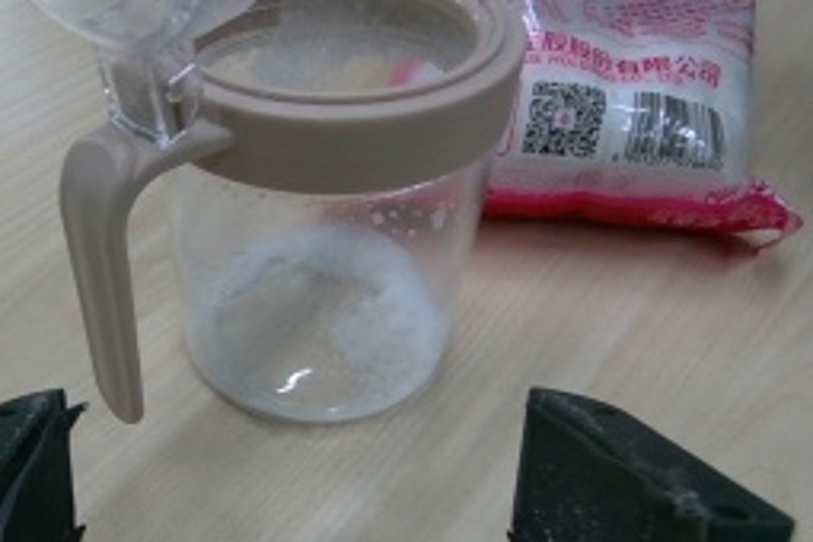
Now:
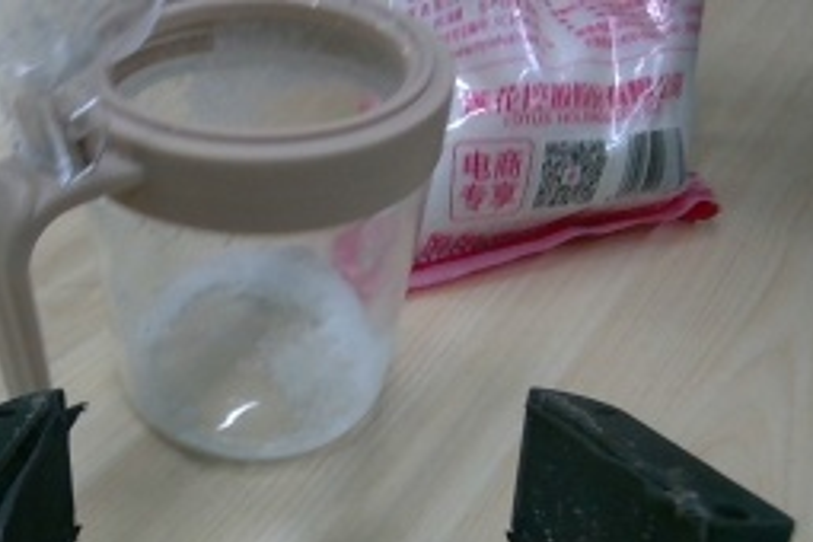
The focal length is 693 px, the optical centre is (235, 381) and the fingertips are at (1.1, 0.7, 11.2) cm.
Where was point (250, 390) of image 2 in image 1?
[311, 357]
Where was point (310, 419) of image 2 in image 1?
[373, 383]
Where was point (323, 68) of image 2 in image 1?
[387, 38]
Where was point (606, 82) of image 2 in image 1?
[668, 58]
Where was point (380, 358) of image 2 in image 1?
[441, 325]
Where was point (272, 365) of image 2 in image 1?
[332, 333]
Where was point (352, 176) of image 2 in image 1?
[425, 137]
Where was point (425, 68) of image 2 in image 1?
[497, 32]
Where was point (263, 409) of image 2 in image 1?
[325, 374]
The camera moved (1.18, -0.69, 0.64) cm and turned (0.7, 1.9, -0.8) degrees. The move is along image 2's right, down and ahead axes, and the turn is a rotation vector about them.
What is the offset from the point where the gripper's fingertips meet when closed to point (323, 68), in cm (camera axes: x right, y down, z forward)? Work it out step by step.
Match in image 1: (387, 38)
Lens distortion: small
With the camera's turn undone = (387, 38) rotated by (-0.7, -1.9, 0.8) degrees = (367, 53)
Shift in x = 367 - 323 = 44 px
Pixels from centre = 367 - 235 = 132 px
Depth = (focal length * move right - pixels from centre * move ahead) / shift = (693 * 1.18 - 132 * 0.64) / 44 = (817.74 - 84.48) / 44 = 733.26 / 44 = 16.7 cm
Right of the camera = (x - centre x) * depth / focal length = (323 - 235) * 16.7 / 693 = 2.1 cm
Down from the camera = (y - centre y) * depth / focal length = (68 - 381) * 16.7 / 693 = -7.5 cm
Offset = (right, down, depth) - fingertips = (2.1, -7.5, 16.7) - (1.1, 0.7, 11.2) = (1.0, -8.2, 5.5) cm
Between the fingers? no
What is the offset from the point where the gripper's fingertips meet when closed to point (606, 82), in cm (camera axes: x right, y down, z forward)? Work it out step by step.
Match in image 1: (668, 58)
Lens distortion: too large to triangulate
Depth by eye: about 21.7 cm
Right of the camera: about 11.7 cm
Down from the camera: about -9.5 cm
Offset = (right, down, depth) - fingertips = (11.7, -9.5, 21.7) - (1.1, 0.7, 11.2) = (10.6, -10.2, 10.5) cm
Between the fingers? no
